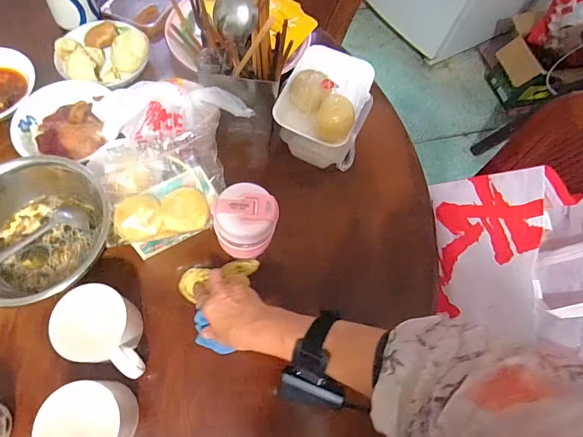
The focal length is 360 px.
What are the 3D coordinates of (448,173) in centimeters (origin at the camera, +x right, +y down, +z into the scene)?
(80.2, -23.4, 198.8)

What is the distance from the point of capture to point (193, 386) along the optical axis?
1.613 ft

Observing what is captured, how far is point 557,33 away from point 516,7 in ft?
2.293

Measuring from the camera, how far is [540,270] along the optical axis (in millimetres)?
759

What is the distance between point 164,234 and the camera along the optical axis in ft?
1.619

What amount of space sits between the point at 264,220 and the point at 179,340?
218mm

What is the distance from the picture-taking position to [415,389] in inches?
12.15

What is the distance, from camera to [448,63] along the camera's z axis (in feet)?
7.018

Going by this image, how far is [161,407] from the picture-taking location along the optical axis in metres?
0.481

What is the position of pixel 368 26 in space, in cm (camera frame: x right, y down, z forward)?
(42.2, -108.6, 211.0)

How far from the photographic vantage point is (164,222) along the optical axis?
49.3 centimetres

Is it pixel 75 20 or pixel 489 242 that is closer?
pixel 489 242

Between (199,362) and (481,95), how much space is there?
223.8 cm

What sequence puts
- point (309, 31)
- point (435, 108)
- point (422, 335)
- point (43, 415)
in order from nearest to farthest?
point (422, 335) < point (43, 415) < point (309, 31) < point (435, 108)

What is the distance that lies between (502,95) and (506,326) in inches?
79.84

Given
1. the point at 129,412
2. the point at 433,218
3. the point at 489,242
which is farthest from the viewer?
the point at 433,218

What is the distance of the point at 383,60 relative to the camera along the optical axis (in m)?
2.145

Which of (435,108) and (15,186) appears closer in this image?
(15,186)

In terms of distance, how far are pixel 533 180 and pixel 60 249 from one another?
0.720 metres

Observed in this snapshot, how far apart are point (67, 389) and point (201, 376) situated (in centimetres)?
16.9

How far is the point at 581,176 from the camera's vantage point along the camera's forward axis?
2.235ft

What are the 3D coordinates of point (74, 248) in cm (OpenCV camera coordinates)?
(-33.5, 4.6, 53.0)

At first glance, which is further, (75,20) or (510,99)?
(510,99)
